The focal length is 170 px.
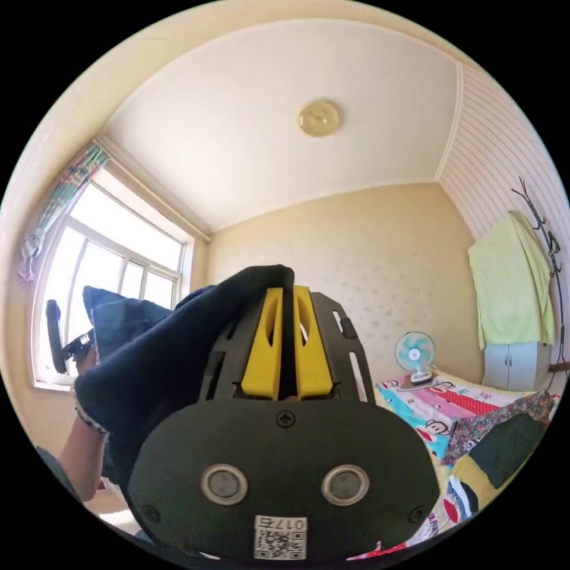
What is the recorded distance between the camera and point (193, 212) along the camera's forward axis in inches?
90.57

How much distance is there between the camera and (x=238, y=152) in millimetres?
1557

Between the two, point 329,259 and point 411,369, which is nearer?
point 411,369

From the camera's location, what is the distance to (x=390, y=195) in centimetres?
182.0

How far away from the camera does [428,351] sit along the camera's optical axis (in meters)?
1.081

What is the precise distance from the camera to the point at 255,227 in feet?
7.988

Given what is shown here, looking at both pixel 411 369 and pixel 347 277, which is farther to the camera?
pixel 347 277

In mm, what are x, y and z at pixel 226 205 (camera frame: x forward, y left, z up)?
(2284, 884, 1314)

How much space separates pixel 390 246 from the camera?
1712 mm

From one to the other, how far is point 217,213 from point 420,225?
297.2 centimetres

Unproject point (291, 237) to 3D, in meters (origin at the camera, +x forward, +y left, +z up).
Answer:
(2.176, -0.101, 0.718)

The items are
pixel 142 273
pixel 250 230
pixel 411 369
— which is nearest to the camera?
pixel 411 369

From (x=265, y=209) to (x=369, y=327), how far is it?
2.227m

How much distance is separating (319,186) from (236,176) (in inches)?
46.06

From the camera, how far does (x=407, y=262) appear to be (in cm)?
161.0

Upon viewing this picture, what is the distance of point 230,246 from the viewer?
2.510m

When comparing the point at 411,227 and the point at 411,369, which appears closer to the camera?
the point at 411,369

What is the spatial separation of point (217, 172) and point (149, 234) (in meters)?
1.270

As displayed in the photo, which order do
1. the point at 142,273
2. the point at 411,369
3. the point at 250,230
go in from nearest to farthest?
the point at 411,369
the point at 142,273
the point at 250,230

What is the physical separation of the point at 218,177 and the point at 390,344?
289.9 centimetres

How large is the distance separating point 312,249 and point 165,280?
6.854ft

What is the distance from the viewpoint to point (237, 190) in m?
2.071

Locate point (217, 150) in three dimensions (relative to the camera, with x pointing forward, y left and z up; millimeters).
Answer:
(1473, 799, 1670)
